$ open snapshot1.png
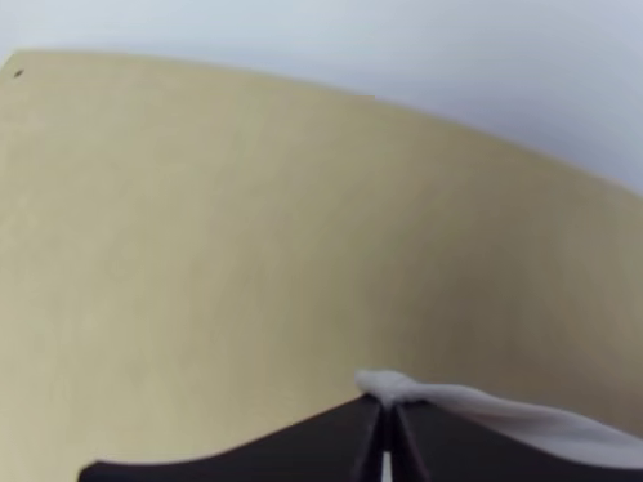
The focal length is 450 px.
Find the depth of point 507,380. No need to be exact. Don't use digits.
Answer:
One hundred eighty-eight millimetres.
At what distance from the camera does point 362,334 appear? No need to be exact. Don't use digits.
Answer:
One hundred eighty-eight millimetres.
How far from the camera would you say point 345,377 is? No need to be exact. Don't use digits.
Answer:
One hundred seventy-seven millimetres.
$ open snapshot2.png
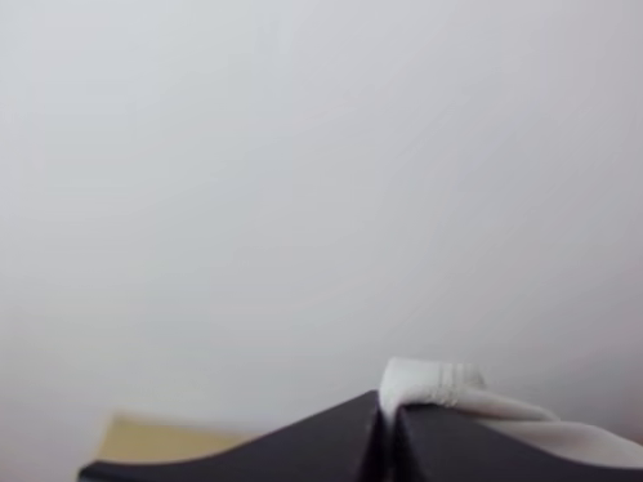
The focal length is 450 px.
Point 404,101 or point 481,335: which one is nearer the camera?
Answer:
Point 404,101.
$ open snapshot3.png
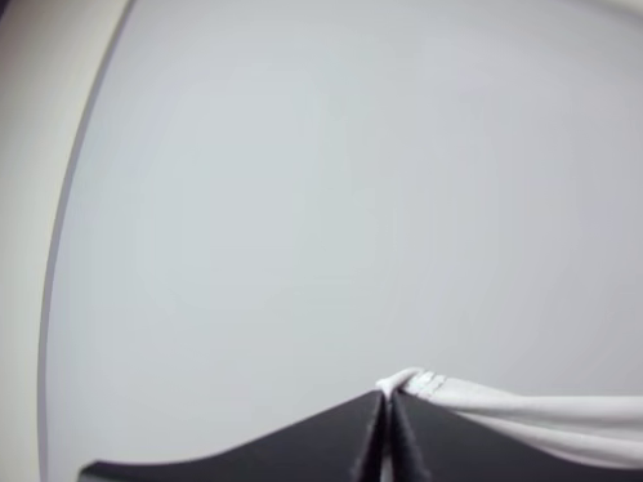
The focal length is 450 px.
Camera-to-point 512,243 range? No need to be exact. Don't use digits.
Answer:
Five hundred seventy-two millimetres.
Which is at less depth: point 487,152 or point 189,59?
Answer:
Point 487,152.
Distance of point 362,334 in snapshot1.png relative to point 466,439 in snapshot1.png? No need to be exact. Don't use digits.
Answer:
One hundred twenty-eight millimetres.
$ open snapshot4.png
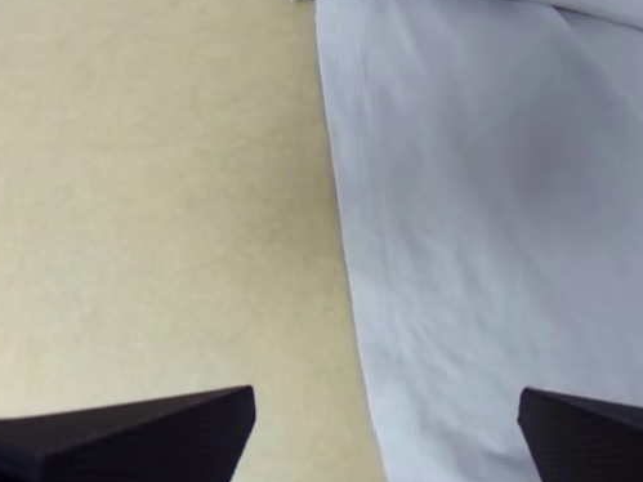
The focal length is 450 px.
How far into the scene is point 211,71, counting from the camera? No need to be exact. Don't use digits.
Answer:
Two hundred eleven millimetres.
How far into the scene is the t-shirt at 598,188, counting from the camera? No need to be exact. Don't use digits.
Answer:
Two hundred thirteen millimetres.
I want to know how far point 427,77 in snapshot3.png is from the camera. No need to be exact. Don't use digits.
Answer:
Six hundred twenty-five millimetres.
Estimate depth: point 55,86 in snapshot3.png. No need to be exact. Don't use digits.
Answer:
Seven hundred ninety-three millimetres.
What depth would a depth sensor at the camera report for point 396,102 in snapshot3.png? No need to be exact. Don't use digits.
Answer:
Six hundred thirty millimetres.
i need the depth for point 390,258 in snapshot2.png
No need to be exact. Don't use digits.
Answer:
Five hundred eighty-nine millimetres.
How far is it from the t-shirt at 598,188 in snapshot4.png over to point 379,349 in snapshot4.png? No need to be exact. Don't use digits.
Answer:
One hundred fifty-two millimetres.
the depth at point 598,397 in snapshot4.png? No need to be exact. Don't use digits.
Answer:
One hundred ninety-six millimetres.
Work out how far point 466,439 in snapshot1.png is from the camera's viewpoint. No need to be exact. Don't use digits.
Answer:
Sixty-one millimetres.
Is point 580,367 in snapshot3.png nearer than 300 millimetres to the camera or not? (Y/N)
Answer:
N.
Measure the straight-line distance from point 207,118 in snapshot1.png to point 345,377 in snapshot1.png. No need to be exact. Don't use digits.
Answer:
One hundred fifty-six millimetres.
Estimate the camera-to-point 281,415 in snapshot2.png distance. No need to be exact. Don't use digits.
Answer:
Six hundred sixty-three millimetres.
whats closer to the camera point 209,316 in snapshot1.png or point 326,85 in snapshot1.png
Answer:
Point 209,316 in snapshot1.png.
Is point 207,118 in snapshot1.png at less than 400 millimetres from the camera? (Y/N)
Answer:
Y.
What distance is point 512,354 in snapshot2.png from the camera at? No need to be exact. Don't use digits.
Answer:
Six hundred fifty-three millimetres.
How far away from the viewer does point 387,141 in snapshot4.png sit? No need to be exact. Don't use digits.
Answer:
Two hundred nine millimetres.
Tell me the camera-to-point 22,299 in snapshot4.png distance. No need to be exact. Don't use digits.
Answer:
One hundred eighty-nine millimetres.
